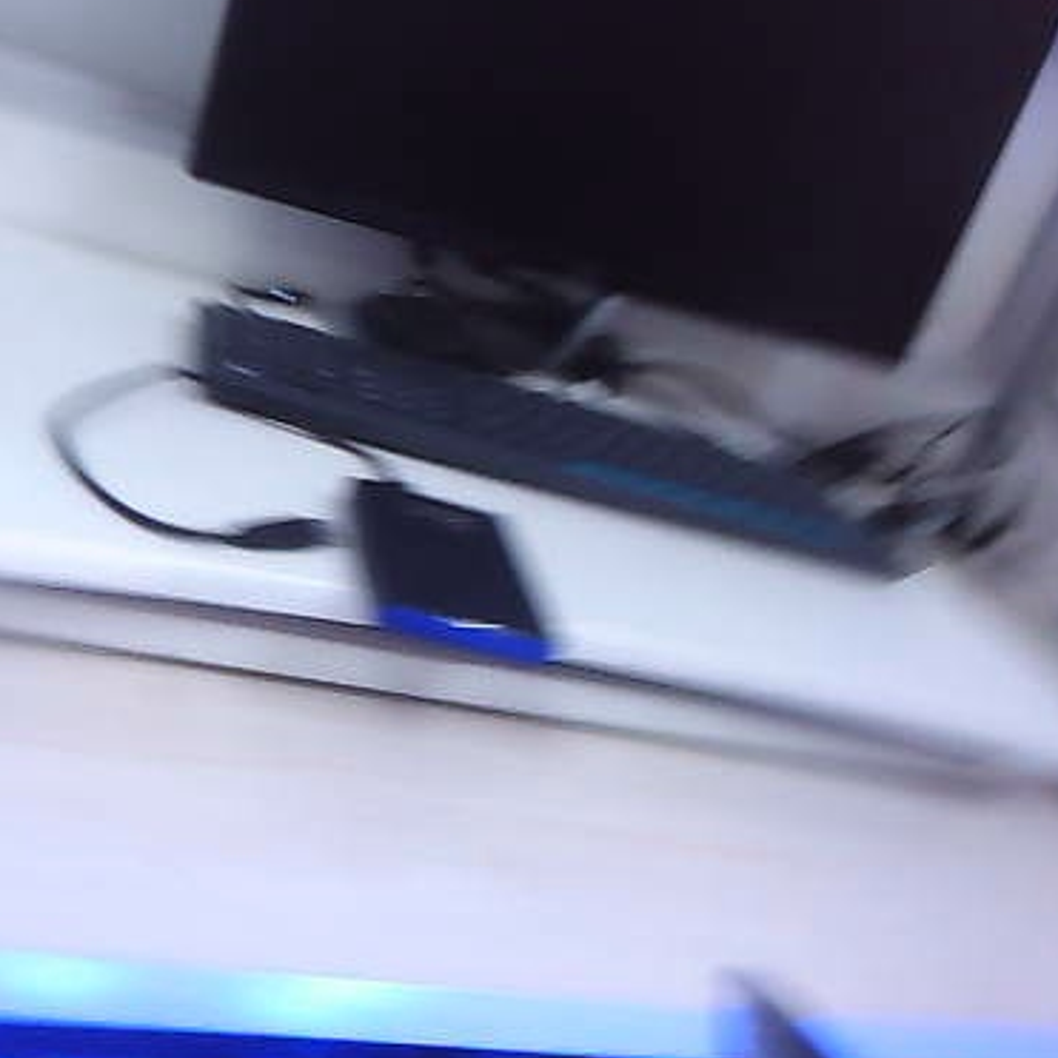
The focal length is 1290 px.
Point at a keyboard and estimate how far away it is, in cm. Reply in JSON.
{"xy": [283, 372], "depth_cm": 69.1}
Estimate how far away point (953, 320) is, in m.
1.08
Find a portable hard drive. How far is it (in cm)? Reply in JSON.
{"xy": [434, 557], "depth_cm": 54.9}
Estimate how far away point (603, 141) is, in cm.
83.5
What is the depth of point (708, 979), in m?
0.47
